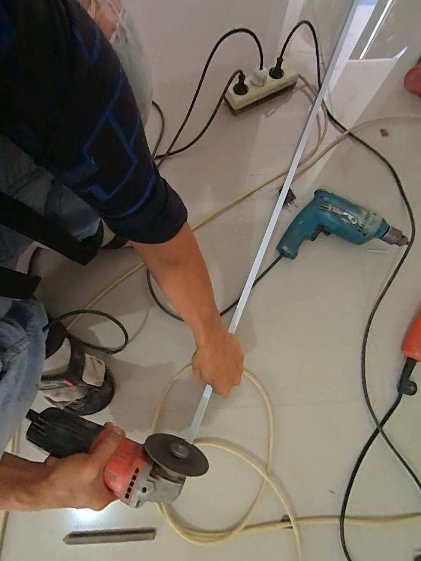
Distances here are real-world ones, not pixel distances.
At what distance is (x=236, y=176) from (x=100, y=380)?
21.08 inches

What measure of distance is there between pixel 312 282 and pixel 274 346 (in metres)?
0.163

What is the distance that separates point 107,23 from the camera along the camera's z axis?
0.193 metres

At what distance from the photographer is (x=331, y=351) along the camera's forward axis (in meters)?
0.511

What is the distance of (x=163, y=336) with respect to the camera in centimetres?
52.1

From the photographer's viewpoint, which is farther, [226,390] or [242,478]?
[242,478]

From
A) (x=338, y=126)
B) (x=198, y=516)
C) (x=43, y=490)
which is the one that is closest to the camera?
(x=43, y=490)

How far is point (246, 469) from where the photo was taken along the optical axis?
1.519ft

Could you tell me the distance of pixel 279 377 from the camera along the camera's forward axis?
499 mm

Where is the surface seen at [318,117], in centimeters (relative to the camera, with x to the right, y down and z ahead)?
(27.5, -41.6, 63.0)

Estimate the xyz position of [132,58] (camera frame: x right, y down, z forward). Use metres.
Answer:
(-0.067, -0.193, 0.214)

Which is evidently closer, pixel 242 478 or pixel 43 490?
pixel 43 490

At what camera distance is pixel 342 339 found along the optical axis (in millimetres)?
517

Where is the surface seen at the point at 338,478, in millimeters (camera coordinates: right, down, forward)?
(243, 375, 467)

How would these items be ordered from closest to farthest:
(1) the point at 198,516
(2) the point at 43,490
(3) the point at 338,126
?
(2) the point at 43,490 → (1) the point at 198,516 → (3) the point at 338,126

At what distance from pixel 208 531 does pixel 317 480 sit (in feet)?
0.722

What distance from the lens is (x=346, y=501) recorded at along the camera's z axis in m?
0.461

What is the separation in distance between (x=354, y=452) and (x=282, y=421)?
0.465 ft

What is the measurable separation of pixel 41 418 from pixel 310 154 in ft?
2.570

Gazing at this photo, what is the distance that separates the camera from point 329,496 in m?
0.461

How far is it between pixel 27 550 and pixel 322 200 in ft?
2.876

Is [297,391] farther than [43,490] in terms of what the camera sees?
Yes

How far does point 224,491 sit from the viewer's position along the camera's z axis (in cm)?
45.6
